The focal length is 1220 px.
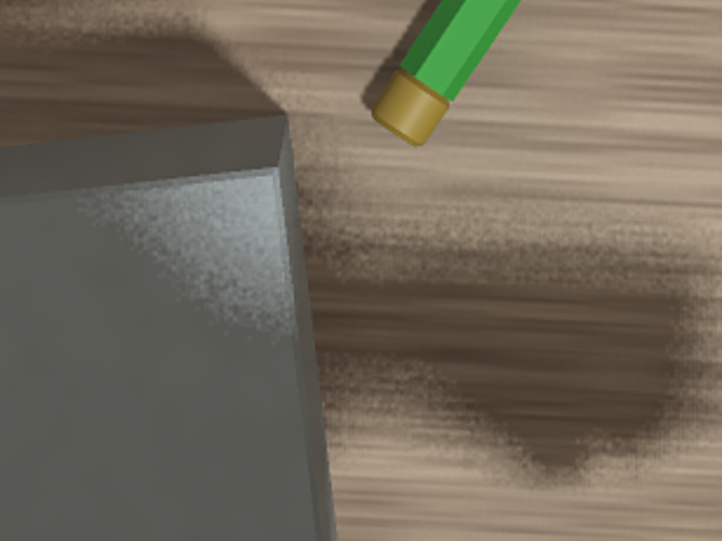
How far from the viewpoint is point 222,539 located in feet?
0.528

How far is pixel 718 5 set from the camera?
0.668 feet

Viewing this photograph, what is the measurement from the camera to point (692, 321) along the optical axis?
0.709 ft

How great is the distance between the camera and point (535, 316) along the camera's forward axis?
21.5 centimetres

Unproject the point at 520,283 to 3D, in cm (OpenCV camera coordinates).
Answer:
(2.8, 0.2, 21.3)

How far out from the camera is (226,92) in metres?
0.204

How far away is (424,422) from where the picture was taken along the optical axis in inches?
8.61

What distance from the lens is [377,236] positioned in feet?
0.690

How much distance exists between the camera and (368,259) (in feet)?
0.693
